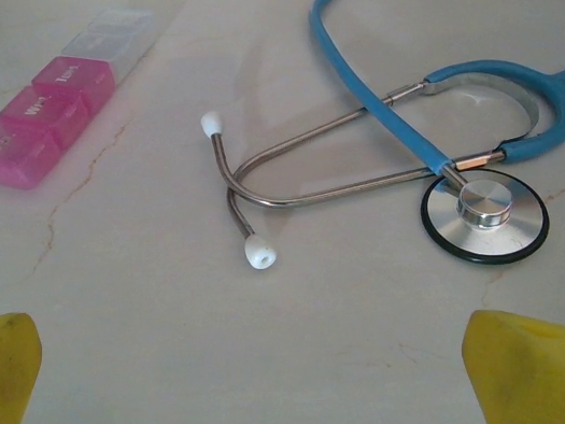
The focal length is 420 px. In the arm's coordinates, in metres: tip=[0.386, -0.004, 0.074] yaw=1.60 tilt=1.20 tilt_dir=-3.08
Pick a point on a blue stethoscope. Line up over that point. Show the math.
Blue stethoscope: at (485, 210)
Spot straight below the gripper: (265, 411)
Gap right in the picture: about 0.090 m
Gap up in the picture: about 0.066 m
Picture right, in the arm's axes = (cos(yaw), sin(yaw)) = (cos(1.60), sin(1.60)) = (-0.029, 1.000)
Picture up, in the arm's axes = (-sin(yaw), cos(yaw)) = (-1.000, -0.029)
Move = gap right * picture right + gap up * picture up = 0.090 * (-0.029, 1.000) + 0.066 * (-1.000, -0.029) = (-0.069, 0.088) m
New position = tip + move = (0.386, -0.004) + (-0.069, 0.088) = (0.317, 0.084) m
Distance to move = sqrt((-0.069)^2 + 0.088^2) = 0.112 m
Lined up before moving (within 0.02 m)? 0.112 >= 0.02, so no
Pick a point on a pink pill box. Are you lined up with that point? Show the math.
Pink pill box: at (37, 113)
Spot straight below the gripper: (265, 411)
Gap right in the picture: about -0.118 m
Gap up in the picture: about 0.142 m
Picture right, in the arm's axes = (cos(yaw), sin(yaw)) = (cos(1.60), sin(1.60)) = (-0.029, 1.000)
Picture up, in the arm's axes = (-sin(yaw), cos(yaw)) = (-1.000, -0.029)
Move = gap right * picture right + gap up * picture up = -0.118 * (-0.029, 1.000) + 0.142 * (-1.000, -0.029) = (-0.139, -0.122) m
New position = tip + move = (0.386, -0.004) + (-0.139, -0.122) = (0.247, -0.126) m
Distance to move = sqrt((-0.139)^2 + (-0.122)^2) = 0.185 m
Lined up (within 0.02 m)? 0.185 >= 0.02, so no
